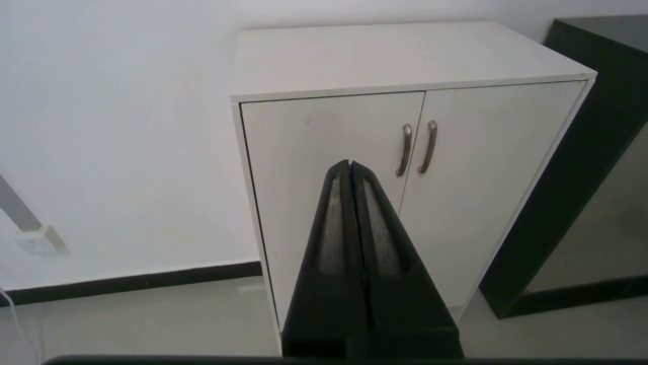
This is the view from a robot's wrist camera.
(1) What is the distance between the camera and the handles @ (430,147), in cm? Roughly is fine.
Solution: 46 cm
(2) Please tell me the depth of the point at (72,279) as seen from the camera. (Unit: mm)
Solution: 906 mm
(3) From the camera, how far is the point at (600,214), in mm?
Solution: 671 mm
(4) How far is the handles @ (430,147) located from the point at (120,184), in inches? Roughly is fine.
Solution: 26 in
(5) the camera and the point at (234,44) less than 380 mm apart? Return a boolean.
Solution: False
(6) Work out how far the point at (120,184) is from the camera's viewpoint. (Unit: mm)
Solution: 733 mm
